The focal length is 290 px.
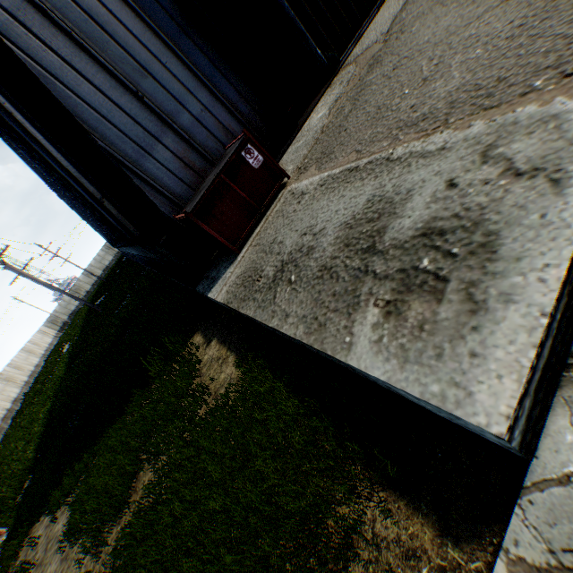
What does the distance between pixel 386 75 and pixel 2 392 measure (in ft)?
147

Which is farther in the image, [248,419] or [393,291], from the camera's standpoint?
[248,419]

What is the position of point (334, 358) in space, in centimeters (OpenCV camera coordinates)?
(43, 65, 258)

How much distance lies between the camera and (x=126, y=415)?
23.0 feet

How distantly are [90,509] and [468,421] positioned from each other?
23.3 feet

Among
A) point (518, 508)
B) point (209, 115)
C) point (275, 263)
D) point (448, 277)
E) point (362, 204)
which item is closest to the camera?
point (518, 508)

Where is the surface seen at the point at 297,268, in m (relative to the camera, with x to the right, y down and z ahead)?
(0.14, -0.23, 3.65)

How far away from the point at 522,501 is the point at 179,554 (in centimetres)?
348

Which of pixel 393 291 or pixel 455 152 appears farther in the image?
pixel 455 152

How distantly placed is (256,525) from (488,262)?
123 inches

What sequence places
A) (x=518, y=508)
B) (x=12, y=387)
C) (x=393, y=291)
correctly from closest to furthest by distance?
(x=518, y=508) → (x=393, y=291) → (x=12, y=387)

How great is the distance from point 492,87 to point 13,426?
33720 mm

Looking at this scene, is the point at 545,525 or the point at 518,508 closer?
the point at 545,525

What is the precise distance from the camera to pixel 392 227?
9.09 feet

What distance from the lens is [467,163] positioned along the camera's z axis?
8.27 feet

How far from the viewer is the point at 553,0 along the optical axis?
2.89 meters

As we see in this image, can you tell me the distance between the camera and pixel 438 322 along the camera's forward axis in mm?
1924

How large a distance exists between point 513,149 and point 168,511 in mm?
5435

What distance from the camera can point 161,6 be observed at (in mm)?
5781

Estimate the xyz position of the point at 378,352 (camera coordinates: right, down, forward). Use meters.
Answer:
(0.68, 0.49, 2.13)

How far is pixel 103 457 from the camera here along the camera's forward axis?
6.19 m

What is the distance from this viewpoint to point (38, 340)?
48625 mm

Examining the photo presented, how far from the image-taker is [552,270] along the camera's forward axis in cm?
161
